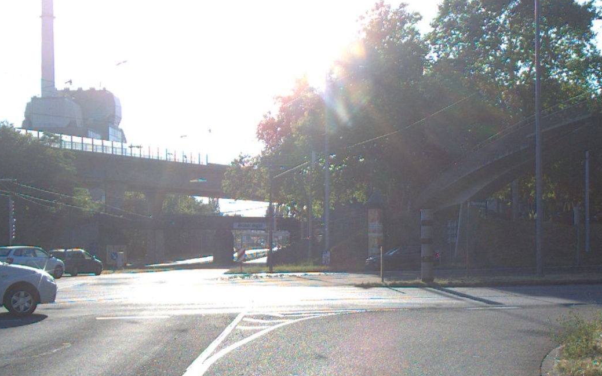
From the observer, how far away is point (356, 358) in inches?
490

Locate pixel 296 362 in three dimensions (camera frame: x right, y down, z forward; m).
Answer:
(-0.06, 2.15, 11.98)

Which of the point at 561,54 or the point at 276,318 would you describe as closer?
the point at 276,318

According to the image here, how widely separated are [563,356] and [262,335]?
5396 mm

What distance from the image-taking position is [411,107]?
259 feet

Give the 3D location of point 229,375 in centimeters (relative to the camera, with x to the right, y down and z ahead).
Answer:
(-84, 207, 1083)

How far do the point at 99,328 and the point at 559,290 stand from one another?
16612 millimetres

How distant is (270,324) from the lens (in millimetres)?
17679

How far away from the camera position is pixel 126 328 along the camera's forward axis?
17.0 m

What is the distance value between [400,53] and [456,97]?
7961mm

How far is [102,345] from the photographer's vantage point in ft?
47.1

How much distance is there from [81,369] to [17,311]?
1007cm

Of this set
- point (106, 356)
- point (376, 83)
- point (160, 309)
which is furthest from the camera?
point (376, 83)

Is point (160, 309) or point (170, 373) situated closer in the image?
point (170, 373)

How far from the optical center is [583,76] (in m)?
74.5

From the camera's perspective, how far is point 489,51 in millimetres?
74403

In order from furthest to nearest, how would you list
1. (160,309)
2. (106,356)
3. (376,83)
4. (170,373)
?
(376,83)
(160,309)
(106,356)
(170,373)

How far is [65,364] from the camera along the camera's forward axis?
12.1 m

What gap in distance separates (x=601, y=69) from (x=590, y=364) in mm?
67532

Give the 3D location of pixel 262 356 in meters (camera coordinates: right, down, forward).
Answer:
(-0.53, 2.18, 12.61)

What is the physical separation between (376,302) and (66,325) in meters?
8.63

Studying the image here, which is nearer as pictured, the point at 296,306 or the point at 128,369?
the point at 128,369

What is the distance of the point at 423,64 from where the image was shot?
78135mm
